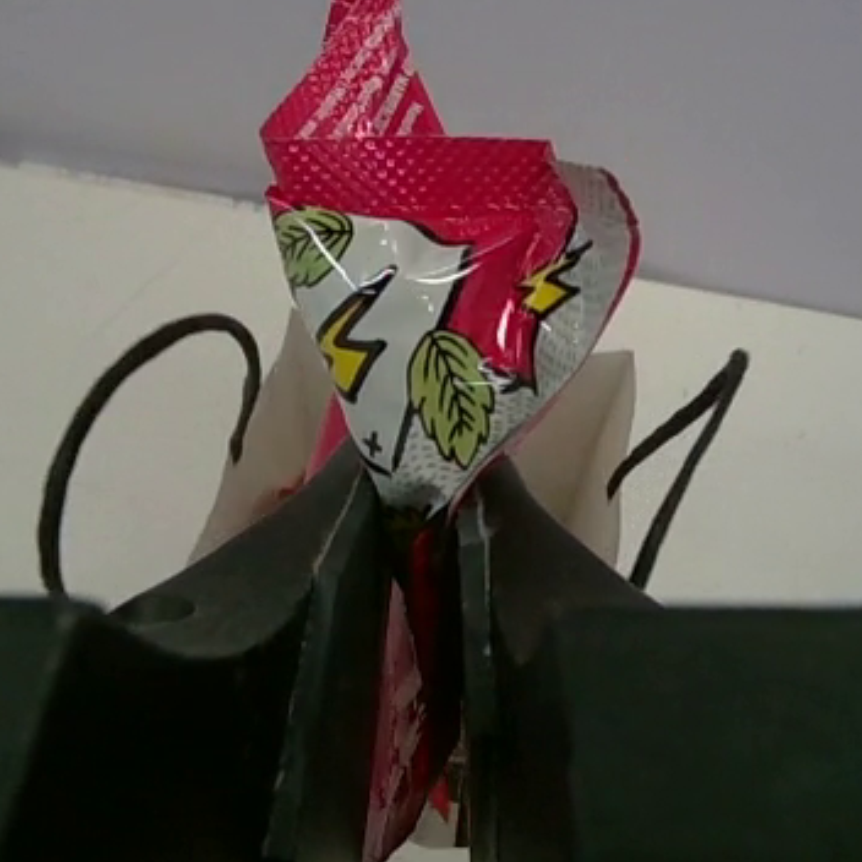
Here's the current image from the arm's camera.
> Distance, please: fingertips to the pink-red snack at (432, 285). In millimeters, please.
52
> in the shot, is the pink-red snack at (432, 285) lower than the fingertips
no
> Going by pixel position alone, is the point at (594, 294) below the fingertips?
no
